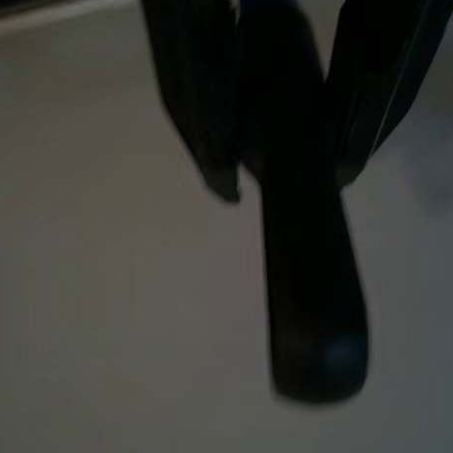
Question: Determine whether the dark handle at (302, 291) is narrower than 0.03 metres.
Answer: yes

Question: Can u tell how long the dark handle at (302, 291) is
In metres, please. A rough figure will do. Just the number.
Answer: 0.04

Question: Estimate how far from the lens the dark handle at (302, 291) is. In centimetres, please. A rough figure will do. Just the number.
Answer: 6

